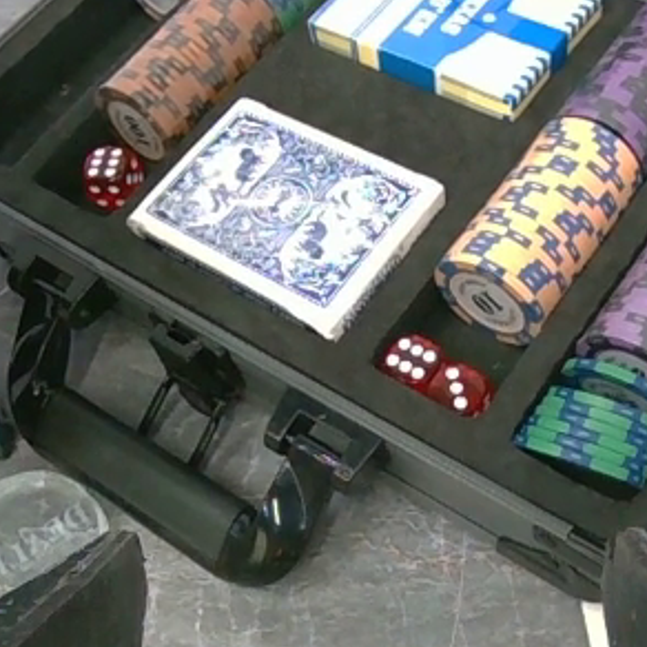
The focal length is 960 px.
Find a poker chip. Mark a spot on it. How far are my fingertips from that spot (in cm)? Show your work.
Where the fingertips would meet: pixel (372, 547), depth ≈ 15.0 cm
Poker chip: pixel (528, 242), depth ≈ 29.3 cm
Forward = object depth - fingertip depth = 29.3 - 15.0 = 14.3 cm
Right of the fingertips ≈ 4.6 cm
Down from the fingertips ≈ -7.7 cm
Straight-line distance = √(forward² + right² + down²) = √(14.3² + 4.6² + (-7.7)²) = 16.9 cm
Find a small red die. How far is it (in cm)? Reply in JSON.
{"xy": [109, 171], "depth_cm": 35.6}
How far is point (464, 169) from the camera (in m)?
0.33
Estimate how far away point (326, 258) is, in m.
0.31
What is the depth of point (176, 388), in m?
0.37
